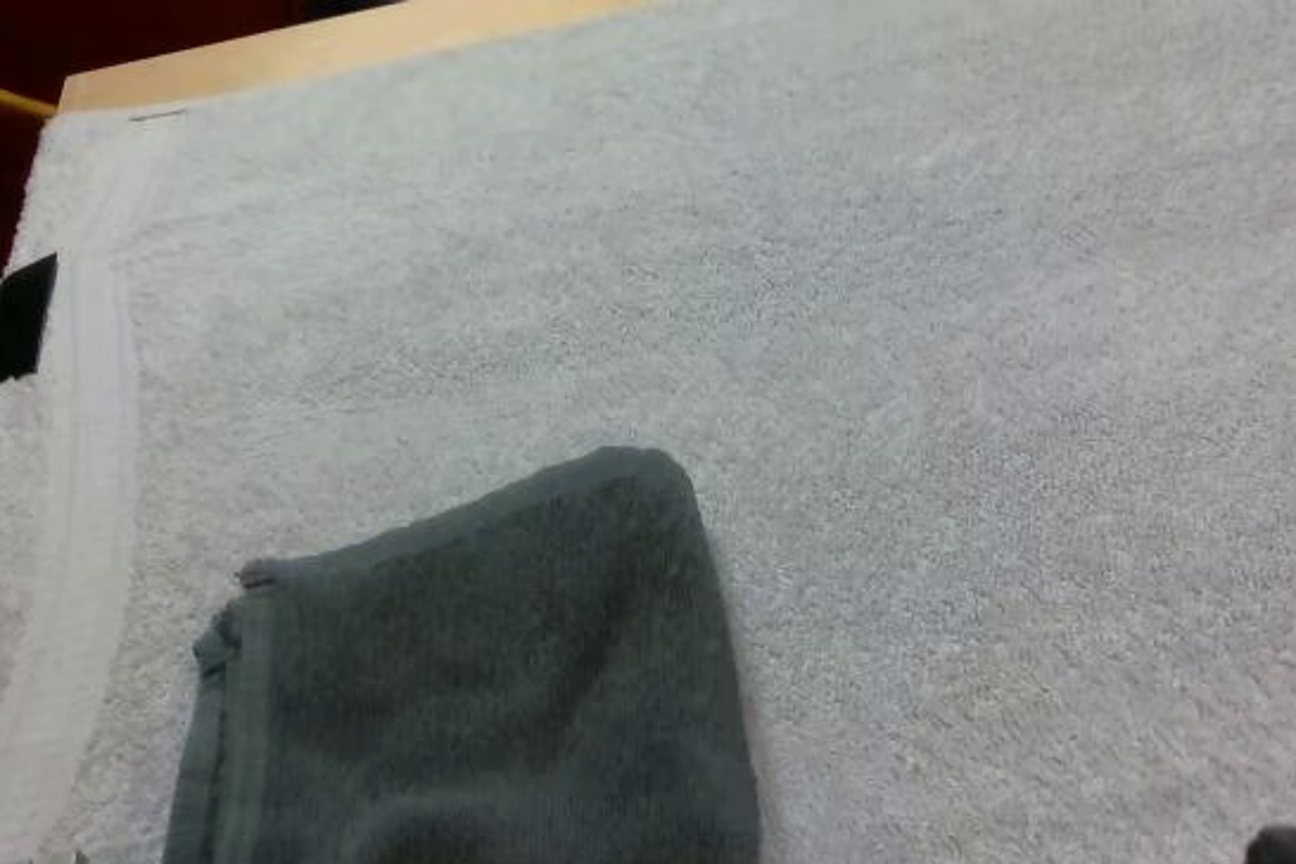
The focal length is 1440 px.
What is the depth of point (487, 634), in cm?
39.5
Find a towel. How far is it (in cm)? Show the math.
Pixel: (471, 710)
Edge pixels: (176, 796), (737, 684)
Size in the image = √((737 - 176)² + (796 - 684)²) = 572 px
Real size ≈ 14.7 cm
Depth = focal length × real size / size in the image = 1440 × 14.7 / 572 = 37.0 cm
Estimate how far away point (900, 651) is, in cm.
39.9
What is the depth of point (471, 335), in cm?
51.5
